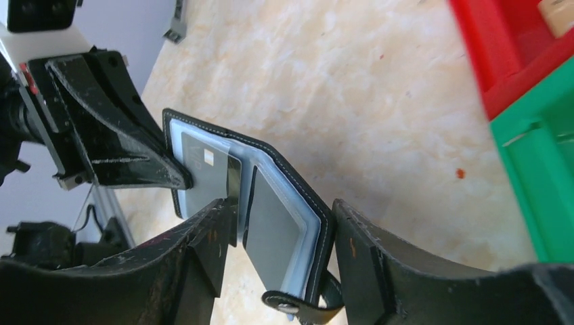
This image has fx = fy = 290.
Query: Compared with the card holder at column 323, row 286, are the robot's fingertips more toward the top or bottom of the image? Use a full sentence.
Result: The robot's fingertips are nearer the top of the image than the card holder at column 323, row 286.
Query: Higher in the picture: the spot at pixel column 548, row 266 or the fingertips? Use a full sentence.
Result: The fingertips are higher in the picture.
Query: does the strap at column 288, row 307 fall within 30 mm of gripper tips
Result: No
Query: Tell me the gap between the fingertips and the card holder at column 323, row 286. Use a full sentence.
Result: Distance from the claw tips to the card holder at column 323, row 286 is estimated at 5 cm.
